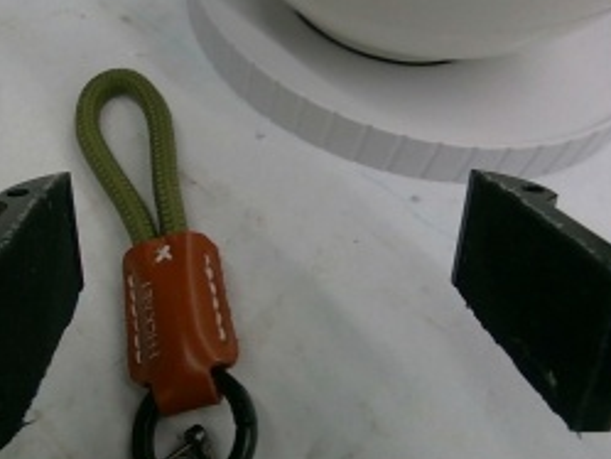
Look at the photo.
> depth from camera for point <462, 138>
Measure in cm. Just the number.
16.0
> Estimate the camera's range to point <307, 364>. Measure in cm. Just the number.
12.6
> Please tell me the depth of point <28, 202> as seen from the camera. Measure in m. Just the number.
0.085
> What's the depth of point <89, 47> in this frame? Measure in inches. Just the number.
6.7
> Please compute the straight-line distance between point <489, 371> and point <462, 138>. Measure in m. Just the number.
0.065
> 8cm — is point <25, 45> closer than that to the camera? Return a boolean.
false
